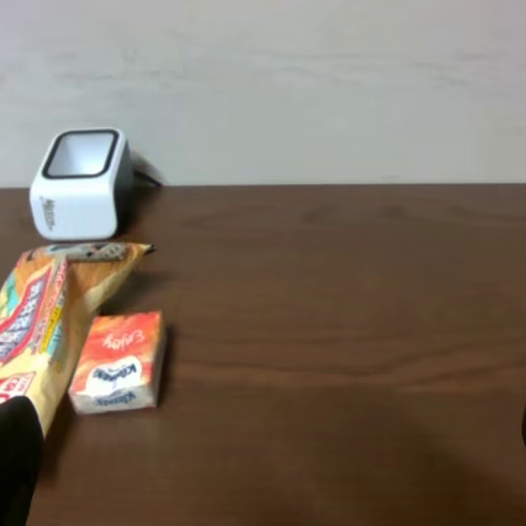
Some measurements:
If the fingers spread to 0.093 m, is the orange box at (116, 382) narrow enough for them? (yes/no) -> Yes.
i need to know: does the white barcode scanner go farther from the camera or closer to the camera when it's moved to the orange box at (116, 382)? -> Closer.
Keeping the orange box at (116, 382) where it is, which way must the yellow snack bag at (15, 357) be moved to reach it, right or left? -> Right.
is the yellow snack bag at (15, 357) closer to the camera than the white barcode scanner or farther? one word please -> Closer.
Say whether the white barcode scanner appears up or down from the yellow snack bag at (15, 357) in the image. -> Up.
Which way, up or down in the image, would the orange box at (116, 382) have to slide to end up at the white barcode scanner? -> Up.
